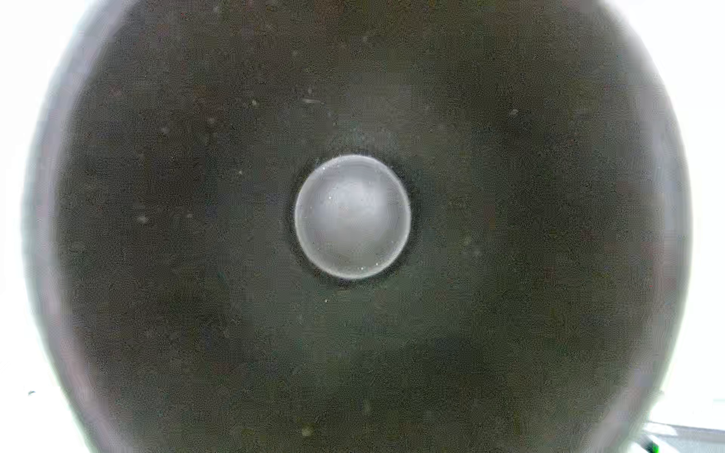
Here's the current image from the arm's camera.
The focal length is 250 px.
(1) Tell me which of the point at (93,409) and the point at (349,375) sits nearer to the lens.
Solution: In this photo, of the point at (93,409) and the point at (349,375), the one closer to the camera is the point at (93,409).
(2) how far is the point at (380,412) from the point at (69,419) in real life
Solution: From the point at (69,419) to the point at (380,412) it is 0.063 meters.
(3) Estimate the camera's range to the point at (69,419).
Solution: Seen from the camera, the point at (69,419) lies at a depth of 0.048 meters.
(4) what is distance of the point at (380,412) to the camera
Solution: From where the picture was taken, the point at (380,412) is about 0.063 meters away.
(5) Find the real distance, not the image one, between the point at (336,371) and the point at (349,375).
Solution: The distance separating the point at (336,371) and the point at (349,375) is roughly 0.012 meters.
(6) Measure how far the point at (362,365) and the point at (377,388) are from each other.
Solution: distance from the point at (362,365) to the point at (377,388) is roughly 0.007 meters
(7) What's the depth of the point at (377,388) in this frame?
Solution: By my estimate, the point at (377,388) is 0.075 meters from the camera.
